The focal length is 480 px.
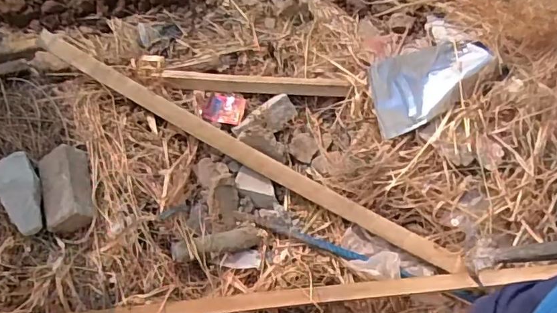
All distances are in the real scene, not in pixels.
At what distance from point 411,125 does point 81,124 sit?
0.93m

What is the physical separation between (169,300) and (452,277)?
718 millimetres

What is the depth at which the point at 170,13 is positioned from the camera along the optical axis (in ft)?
5.79

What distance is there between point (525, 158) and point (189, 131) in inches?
37.93

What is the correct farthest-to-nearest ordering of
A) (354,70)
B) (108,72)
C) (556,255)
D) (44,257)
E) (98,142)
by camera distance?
1. (354,70)
2. (108,72)
3. (98,142)
4. (44,257)
5. (556,255)

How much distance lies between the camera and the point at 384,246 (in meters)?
1.37

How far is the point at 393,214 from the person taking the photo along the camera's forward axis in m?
1.37

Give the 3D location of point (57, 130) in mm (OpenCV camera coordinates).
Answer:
(-624, -74, 1322)

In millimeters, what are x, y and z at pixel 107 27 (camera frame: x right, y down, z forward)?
(-622, -471, 1710)

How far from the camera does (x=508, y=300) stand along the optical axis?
66.7 cm

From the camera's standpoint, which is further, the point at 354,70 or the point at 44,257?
the point at 354,70

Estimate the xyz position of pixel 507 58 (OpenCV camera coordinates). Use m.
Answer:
(0.704, -0.302, 1.521)

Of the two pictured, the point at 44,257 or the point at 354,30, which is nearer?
the point at 44,257

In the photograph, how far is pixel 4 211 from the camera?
46.79 inches

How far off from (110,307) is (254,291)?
14.10 inches

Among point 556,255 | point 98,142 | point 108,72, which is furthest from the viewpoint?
point 108,72

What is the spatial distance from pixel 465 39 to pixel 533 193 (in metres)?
0.52

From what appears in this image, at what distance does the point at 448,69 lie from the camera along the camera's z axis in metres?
1.45

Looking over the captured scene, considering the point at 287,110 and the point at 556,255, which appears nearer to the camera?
the point at 556,255

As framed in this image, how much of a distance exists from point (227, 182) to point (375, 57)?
0.64 metres

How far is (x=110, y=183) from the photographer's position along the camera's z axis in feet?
4.04

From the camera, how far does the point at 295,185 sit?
138.3cm

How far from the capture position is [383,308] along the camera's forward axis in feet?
4.24
